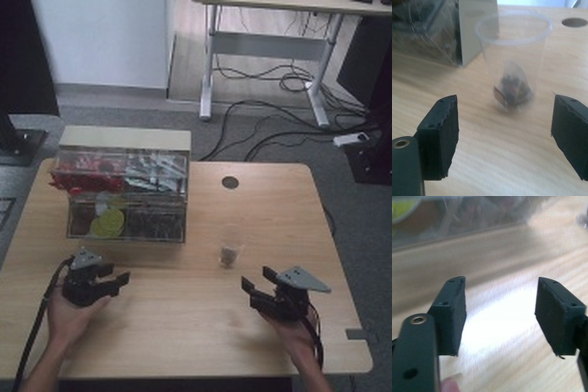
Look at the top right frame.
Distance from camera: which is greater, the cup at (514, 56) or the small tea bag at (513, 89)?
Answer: the small tea bag
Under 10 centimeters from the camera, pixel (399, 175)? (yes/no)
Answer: yes
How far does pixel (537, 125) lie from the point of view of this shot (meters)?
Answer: about 0.198 meters
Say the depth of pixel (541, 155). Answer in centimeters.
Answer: about 17.4 centimeters
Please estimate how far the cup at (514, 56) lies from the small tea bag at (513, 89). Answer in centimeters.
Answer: about 4.3 centimeters
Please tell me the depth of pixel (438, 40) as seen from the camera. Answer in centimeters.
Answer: about 24.5 centimeters
